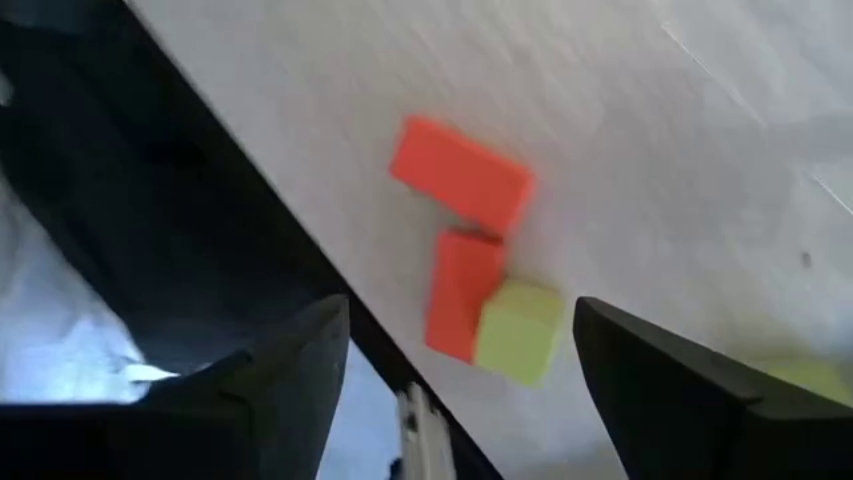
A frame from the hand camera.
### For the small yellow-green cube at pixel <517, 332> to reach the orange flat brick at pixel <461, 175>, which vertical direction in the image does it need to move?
up

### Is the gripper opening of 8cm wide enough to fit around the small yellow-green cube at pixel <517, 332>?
yes

